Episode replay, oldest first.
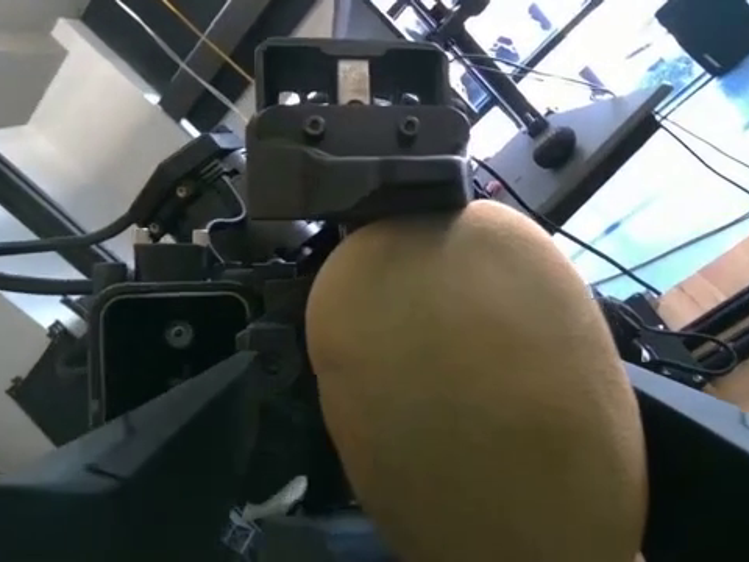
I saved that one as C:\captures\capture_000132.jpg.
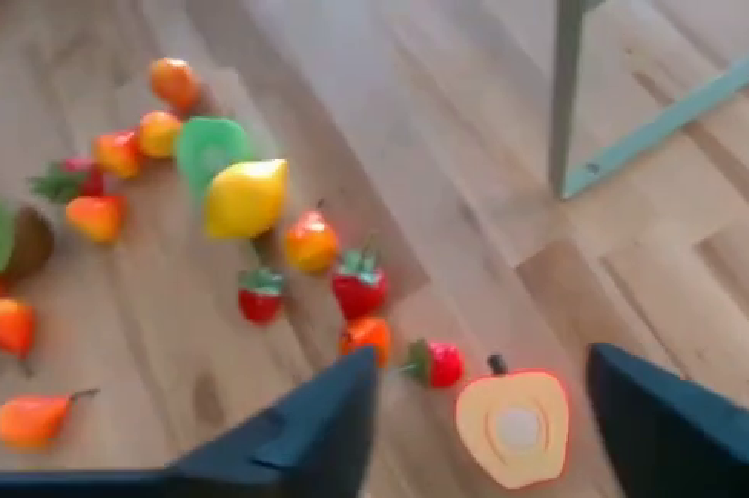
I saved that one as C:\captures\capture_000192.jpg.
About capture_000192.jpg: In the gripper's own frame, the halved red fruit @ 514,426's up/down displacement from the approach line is 3.8 inches down.
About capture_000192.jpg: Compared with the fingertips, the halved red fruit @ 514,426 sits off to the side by 0.9 inches right.
